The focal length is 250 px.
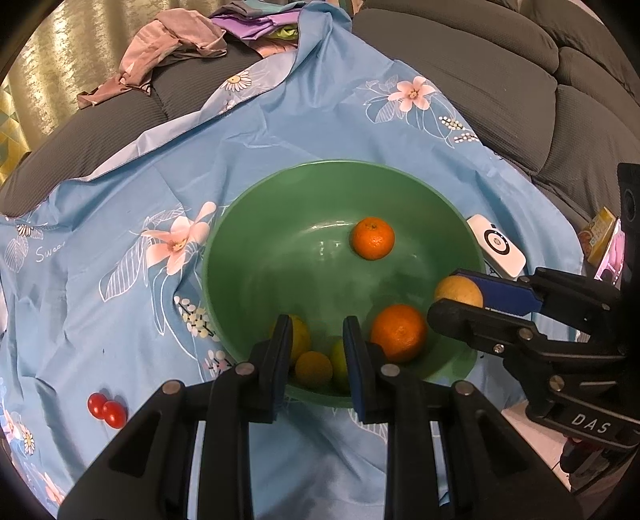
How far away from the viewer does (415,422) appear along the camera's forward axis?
52mm

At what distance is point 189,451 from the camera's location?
50mm

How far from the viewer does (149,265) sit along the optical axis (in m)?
0.214

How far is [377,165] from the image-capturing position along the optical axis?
0.215 meters

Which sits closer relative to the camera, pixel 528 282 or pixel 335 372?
pixel 528 282

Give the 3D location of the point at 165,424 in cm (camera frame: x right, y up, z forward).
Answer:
(-4.3, -4.5, 4.6)

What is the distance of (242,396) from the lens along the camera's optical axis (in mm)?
66

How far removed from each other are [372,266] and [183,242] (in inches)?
8.06

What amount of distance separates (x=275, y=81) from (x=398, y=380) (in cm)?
57.5

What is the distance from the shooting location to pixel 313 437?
0.437 feet

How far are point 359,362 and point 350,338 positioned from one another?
0.055 ft

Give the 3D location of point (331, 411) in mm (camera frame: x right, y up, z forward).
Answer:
(8, -116, 164)

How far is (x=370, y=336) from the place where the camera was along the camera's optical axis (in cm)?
19.7

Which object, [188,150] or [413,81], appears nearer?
[188,150]

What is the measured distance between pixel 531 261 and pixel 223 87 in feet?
2.027

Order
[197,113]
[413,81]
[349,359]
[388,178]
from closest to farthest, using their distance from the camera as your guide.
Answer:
[349,359]
[388,178]
[197,113]
[413,81]

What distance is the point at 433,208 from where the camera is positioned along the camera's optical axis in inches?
7.87

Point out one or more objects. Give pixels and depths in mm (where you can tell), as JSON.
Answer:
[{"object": "small orange", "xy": [372, 238], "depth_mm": 224}, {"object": "blue floral cloth", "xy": [279, 131], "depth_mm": 410}, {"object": "grey sofa", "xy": [519, 79]}]
